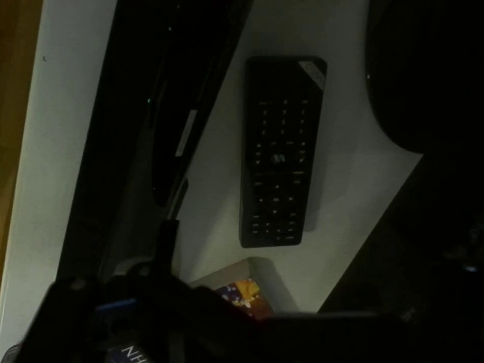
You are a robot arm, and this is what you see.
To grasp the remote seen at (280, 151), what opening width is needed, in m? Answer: My estimate is 0.055 metres.
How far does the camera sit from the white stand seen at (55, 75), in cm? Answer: 25.3 centimetres.
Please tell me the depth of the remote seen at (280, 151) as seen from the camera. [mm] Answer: Roughly 279 millimetres.
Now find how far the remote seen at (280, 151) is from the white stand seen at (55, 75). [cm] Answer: I'd say 16.8 centimetres.
